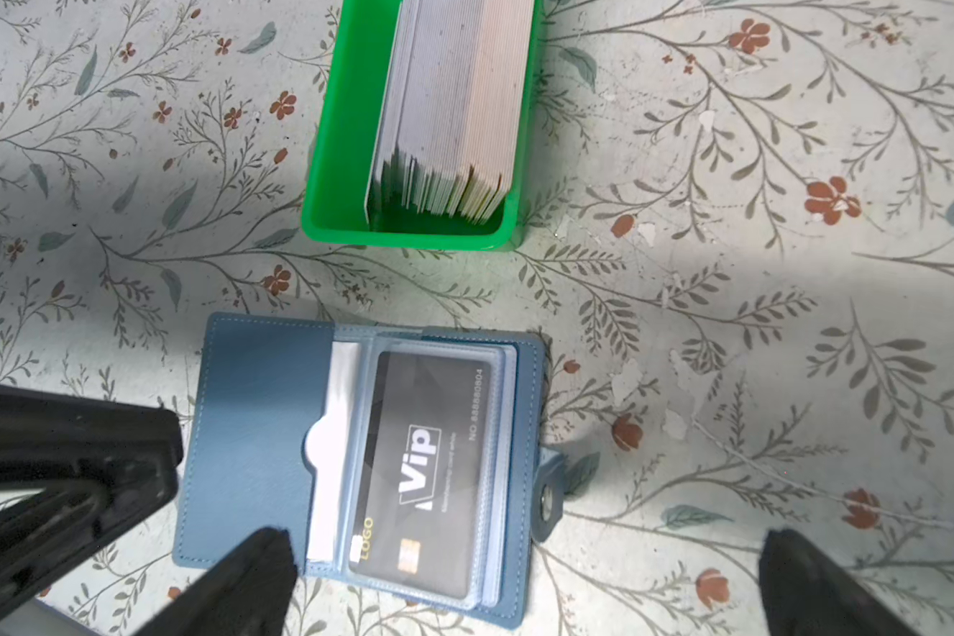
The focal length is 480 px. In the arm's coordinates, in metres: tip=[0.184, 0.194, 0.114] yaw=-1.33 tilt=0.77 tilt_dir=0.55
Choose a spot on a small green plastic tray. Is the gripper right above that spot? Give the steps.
Small green plastic tray: at (333, 201)
Spot straight below the gripper: (599, 484)
Error right in the picture ≈ -0.106 m
Error up in the picture ≈ 0.110 m
Picture right, in the arm's axes = (cos(yaw), sin(yaw)) = (cos(-1.33), sin(-1.33)) = (0.238, -0.971)
Picture up, in the arm's axes = (-sin(yaw), cos(yaw)) = (0.971, 0.238)
Move = error right * picture right + error up * picture up = -0.106 * (0.238, -0.971) + 0.110 * (0.971, 0.238) = (0.082, 0.129) m
New position = tip + move = (0.184, 0.194) + (0.082, 0.129) = (0.266, 0.323) m
Length of the move = sqrt(0.082^2 + 0.129^2) = 0.153 m
Lined up (within 0.02 m)? 0.153 >= 0.02, so no
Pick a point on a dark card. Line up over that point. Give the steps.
Dark card: at (425, 441)
Spot straight below the gripper: (599, 484)
Error right in the picture ≈ -0.070 m
Error up in the picture ≈ 0.015 m
Picture right, in the arm's axes = (cos(yaw), sin(yaw)) = (cos(-1.33), sin(-1.33)) = (0.238, -0.971)
Picture up, in the arm's axes = (-sin(yaw), cos(yaw)) = (0.971, 0.238)
Move = error right * picture right + error up * picture up = -0.070 * (0.238, -0.971) + 0.015 * (0.971, 0.238) = (-0.002, 0.072) m
New position = tip + move = (0.184, 0.194) + (-0.002, 0.072) = (0.182, 0.266) m
Length of the move = sqrt((-0.002)^2 + 0.072^2) = 0.072 m
Lined up already (within 0.02 m)? 0.072 >= 0.02, so no
